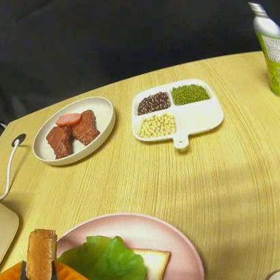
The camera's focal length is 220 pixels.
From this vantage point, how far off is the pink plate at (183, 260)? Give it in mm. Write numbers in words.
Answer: One hundred eighty-eight millimetres.
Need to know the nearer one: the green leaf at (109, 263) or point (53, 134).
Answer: The green leaf at (109, 263).
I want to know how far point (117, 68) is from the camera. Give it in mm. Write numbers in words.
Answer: Six hundred fifty-nine millimetres.
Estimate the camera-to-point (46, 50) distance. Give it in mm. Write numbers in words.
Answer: Six hundred thirty-one millimetres.
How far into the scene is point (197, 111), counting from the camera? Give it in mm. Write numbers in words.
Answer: Three hundred sixty millimetres.
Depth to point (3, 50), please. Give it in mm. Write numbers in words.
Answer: Six hundred thirty-one millimetres.
